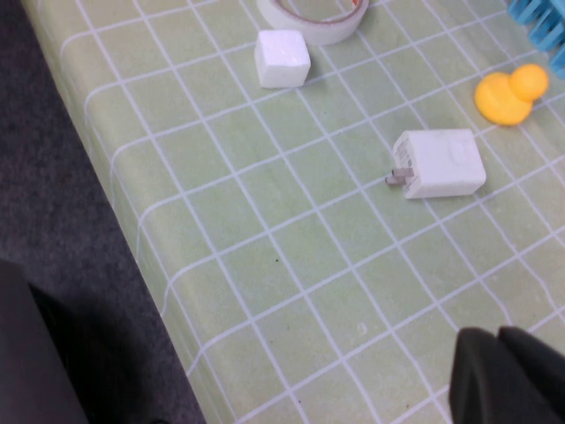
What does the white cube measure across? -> I'd say 4.0 cm.
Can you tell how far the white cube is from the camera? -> About 38.0 cm from the camera.
